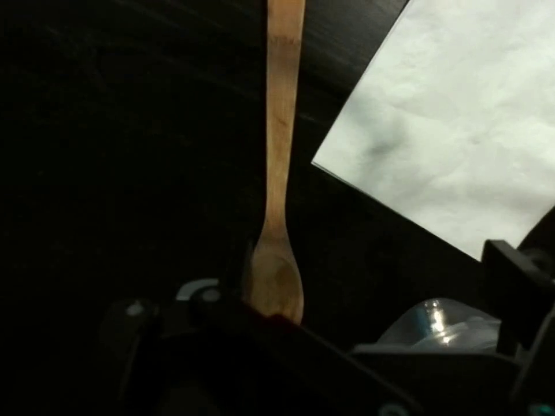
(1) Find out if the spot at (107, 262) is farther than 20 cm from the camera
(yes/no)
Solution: Yes
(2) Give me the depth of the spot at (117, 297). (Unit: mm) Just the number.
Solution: 306
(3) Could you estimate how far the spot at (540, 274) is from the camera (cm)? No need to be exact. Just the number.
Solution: 13
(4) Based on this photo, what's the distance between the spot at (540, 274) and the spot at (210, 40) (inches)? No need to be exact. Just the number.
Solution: 8
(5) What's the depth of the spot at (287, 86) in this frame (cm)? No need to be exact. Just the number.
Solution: 26
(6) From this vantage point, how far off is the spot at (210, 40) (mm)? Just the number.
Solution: 253
